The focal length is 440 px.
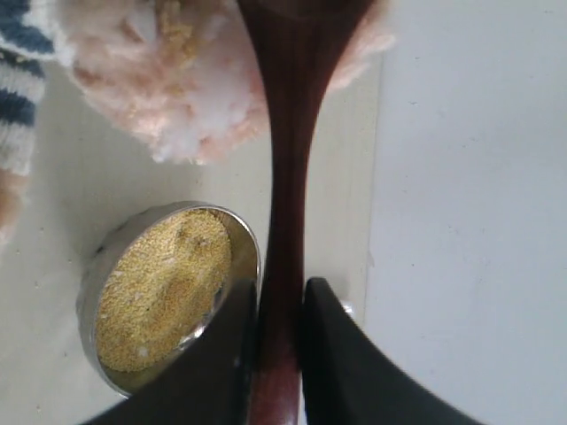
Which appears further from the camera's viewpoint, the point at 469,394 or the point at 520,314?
the point at 469,394

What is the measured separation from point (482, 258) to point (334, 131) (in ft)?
0.742

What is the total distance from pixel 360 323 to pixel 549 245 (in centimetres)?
28.0

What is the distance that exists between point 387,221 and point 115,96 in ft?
1.631

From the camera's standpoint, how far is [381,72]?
1.803 ft

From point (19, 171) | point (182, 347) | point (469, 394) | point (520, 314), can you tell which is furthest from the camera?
point (469, 394)

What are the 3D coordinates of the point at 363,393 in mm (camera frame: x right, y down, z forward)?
(13, 31, 68)

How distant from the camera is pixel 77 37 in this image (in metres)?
0.113

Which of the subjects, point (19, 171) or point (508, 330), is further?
point (508, 330)

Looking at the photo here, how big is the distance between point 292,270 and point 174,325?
0.258m

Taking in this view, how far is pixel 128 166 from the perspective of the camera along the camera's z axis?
0.319m

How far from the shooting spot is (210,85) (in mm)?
134

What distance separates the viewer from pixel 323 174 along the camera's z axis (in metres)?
0.503

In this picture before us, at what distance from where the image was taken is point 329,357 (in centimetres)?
8.0

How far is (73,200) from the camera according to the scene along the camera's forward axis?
11.60 inches

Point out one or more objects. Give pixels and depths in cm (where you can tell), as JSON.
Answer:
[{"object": "fur", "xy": [177, 31]}, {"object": "tray", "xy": [462, 221], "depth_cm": 51.7}, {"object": "wooden spoon", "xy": [293, 133], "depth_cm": 10.5}, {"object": "millet", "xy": [165, 282], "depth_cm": 31.5}, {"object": "round metal bowl", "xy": [89, 291], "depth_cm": 25.9}]

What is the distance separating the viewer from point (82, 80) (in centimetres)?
13.1

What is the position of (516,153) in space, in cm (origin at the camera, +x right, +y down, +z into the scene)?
(24.6, -4.3, 46.2)
